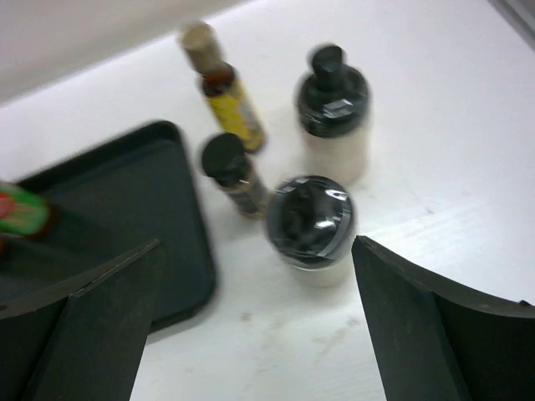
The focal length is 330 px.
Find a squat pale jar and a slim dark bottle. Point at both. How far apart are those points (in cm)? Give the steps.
Squat pale jar: pixel (312, 225), depth ≈ 20.9 cm
Slim dark bottle: pixel (231, 171), depth ≈ 25.7 cm
Difference across the image ≈ 6.9 cm
Depth difference = 25.7 − 20.9 = 4.8 cm
Distance = √(difference across the image² + depth difference²) = √(6.9² + 4.8²) = 8.4 cm
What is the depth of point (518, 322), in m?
0.052
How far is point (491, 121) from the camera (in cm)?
32.9
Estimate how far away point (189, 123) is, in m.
0.416
